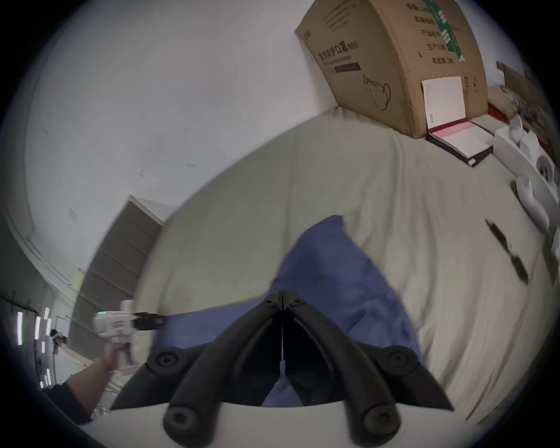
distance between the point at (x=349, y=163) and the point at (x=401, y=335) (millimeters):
382
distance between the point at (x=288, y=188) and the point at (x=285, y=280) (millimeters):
257
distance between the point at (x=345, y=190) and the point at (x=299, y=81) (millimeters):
735
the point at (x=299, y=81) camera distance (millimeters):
644
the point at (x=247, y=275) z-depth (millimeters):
326
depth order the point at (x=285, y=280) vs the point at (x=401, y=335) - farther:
point at (x=285, y=280)
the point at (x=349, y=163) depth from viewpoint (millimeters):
381
